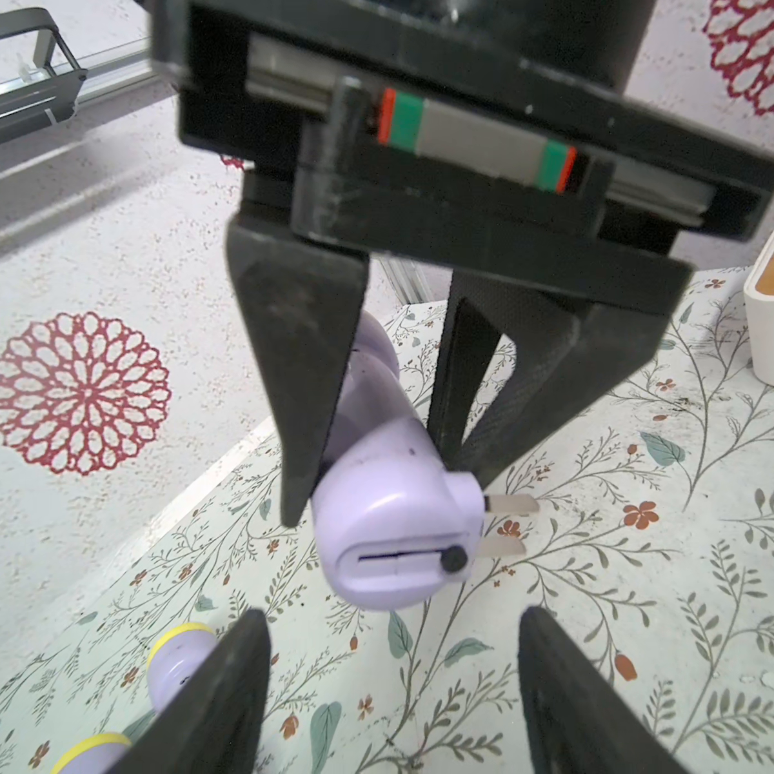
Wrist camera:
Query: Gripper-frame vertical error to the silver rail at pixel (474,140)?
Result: Up by 89 millimetres.
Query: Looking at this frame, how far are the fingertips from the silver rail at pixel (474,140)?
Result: 90 millimetres.
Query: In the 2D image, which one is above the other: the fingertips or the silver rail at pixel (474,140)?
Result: The silver rail at pixel (474,140).
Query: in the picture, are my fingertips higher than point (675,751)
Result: Yes.
